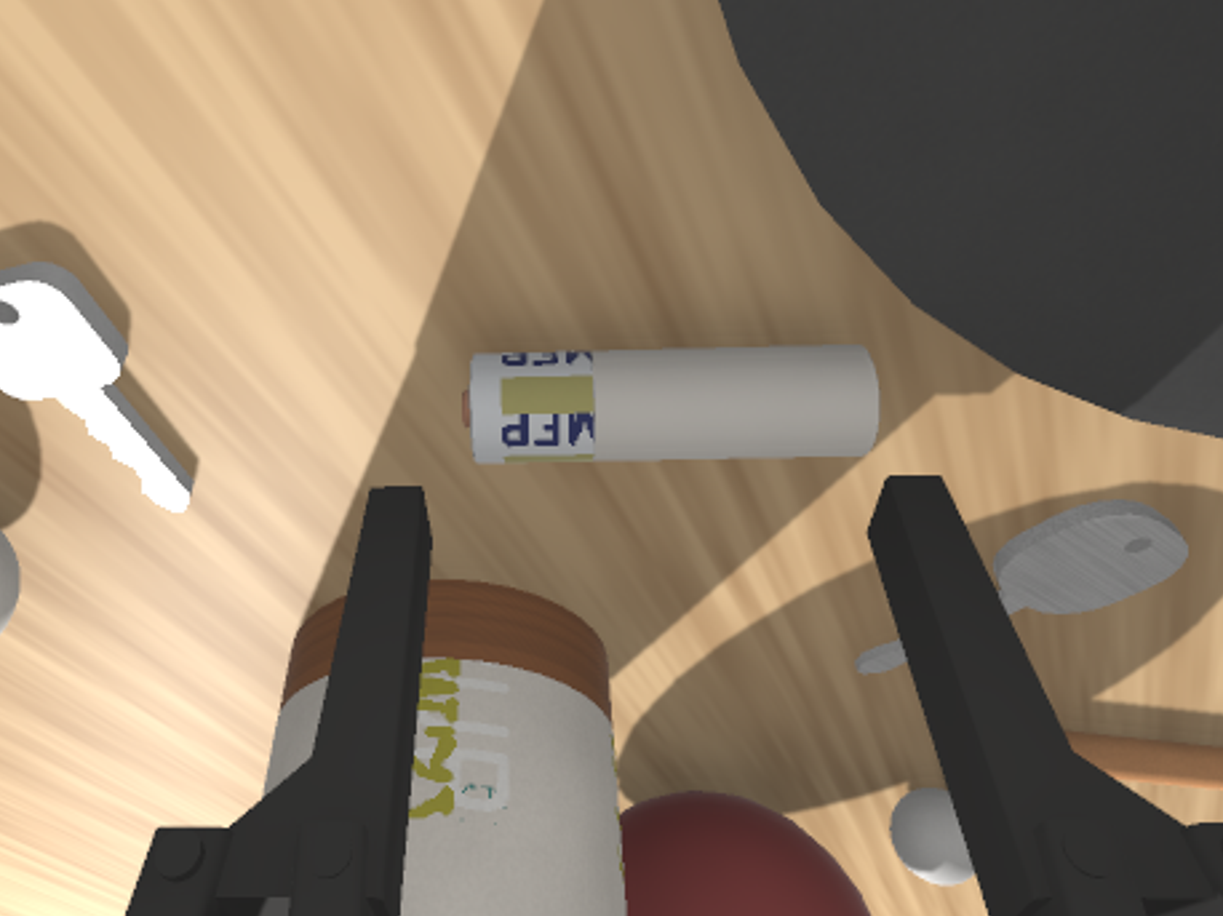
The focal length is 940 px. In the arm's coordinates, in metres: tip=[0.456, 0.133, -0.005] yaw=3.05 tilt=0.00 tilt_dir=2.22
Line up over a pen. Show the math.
Pen: pixel (1181, 762)
Going straight down, the gripper lands at: (642, 451)
Error right in the picture ≈ 0.115 m
Error up in the picture ≈ -0.098 m
Picture right, in the arm's axes = (cos(yaw), sin(yaw)) = (cos(3.05), sin(3.05)) = (-0.996, 0.091)
Picture up, in the arm's axes = (-sin(yaw), cos(yaw)) = (-0.091, -0.996)
Move = error right × picture right + error up × picture up = 0.115 × (-0.996, 0.091) + (-0.098) × (-0.091, -0.996) = (-0.106, 0.108) m
Target = tip + move = (0.456, 0.133) + (-0.106, 0.108) = (0.350, 0.241) m
Length of the move = √((-0.106)² + 0.108²) = 0.151 m
Lined up before the move (within 0.02 m)? 0.151 ≥ 0.02, so no
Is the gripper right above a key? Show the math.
Key: pixel (1074, 564)
Going straight down, the gripper lands at: (642, 451)
Error right in the picture ≈ 0.071 m
Error up in the picture ≈ -0.029 m
Picture right, in the arm's axes = (cos(yaw), sin(yaw)) = (cos(3.05), sin(3.05)) = (-0.996, 0.091)
Picture up, in the arm's axes = (-sin(yaw), cos(yaw)) = (-0.091, -0.996)
Move = error right × picture right + error up × picture up = 0.071 × (-0.996, 0.091) + (-0.029) × (-0.091, -0.996) = (-0.068, 0.035) m
Target = tip + move = (0.456, 0.133) + (-0.068, 0.035) = (0.388, 0.168) m
Length of the move = √((-0.068)² + 0.035²) = 0.076 m
Lined up (within 0.02 m)? 0.076 ≥ 0.02, so no
